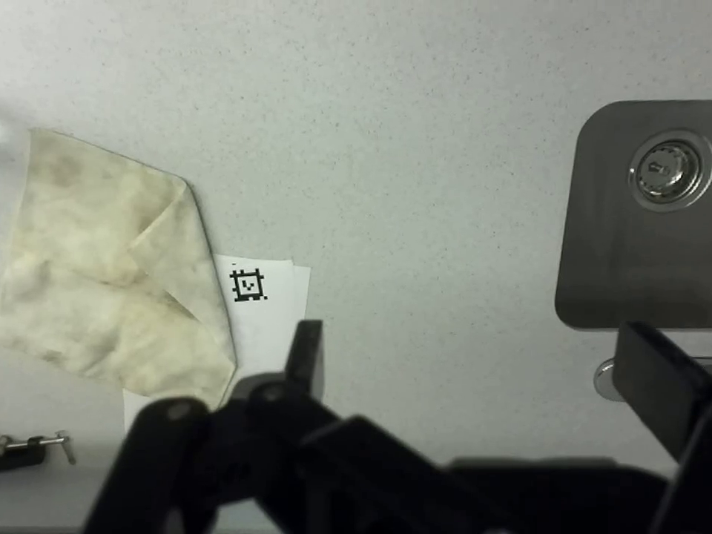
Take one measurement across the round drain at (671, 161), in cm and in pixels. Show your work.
True size ≈ 11.0 cm
Opposite edges: (671, 131), (671, 211)
Apparent size = 211 - 131 = 80 px
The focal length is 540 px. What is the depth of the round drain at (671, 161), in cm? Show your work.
Depth = focal length * true size / apparent size = 540 * 11.0 / 80 = 74.2 cm
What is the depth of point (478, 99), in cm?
56.6
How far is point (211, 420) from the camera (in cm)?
11.2
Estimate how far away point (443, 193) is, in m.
0.602
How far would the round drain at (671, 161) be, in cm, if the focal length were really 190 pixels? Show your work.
Depth = focal length * true size / apparent size = 190 * 11.0 / 80 = 26.1 cm
